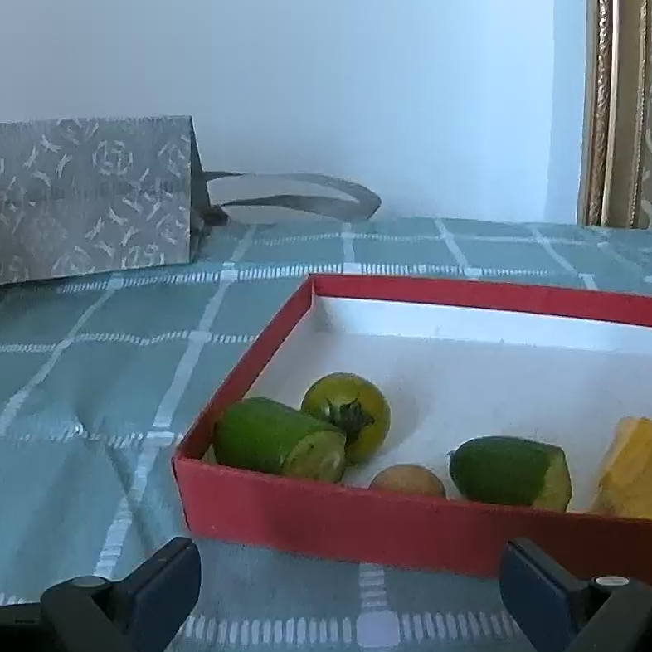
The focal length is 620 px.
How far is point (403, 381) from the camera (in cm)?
30.9
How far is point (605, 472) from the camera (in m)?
0.202
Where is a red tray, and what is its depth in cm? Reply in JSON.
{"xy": [231, 504], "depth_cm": 20.0}
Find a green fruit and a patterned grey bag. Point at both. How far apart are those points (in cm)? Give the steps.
Green fruit: at (507, 470), depth ≈ 20.0 cm
Patterned grey bag: at (60, 197), depth ≈ 43.1 cm
Offset in the image plane ≈ 33.4 cm
Depth offset = 43.1 - 20.0 = 23.1 cm
Distance = √(offset in the image plane² + depth offset²) = √(33.4² + 23.1²) = 40.6 cm
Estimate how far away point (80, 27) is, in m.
0.615
